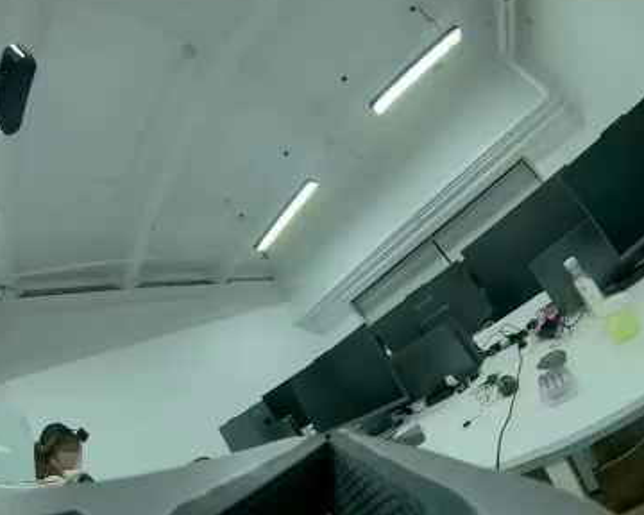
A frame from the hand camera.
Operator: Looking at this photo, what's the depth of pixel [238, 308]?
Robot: approximately 3.90 metres
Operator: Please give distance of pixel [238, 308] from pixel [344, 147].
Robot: approximately 2.69 metres
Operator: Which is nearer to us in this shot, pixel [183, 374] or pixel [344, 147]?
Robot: pixel [183, 374]
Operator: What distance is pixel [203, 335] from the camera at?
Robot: approximately 3.22 metres
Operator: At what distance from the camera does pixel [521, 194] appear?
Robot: approximately 3.21 metres
